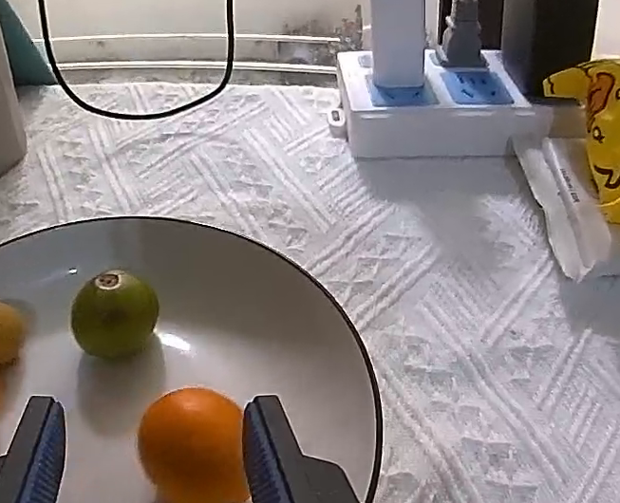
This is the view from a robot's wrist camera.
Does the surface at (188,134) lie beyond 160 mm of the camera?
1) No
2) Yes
2) Yes
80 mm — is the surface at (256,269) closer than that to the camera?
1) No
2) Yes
1) No
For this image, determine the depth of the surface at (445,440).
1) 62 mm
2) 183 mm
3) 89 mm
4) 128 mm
2) 183 mm
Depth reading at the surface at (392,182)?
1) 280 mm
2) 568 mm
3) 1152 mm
1) 280 mm
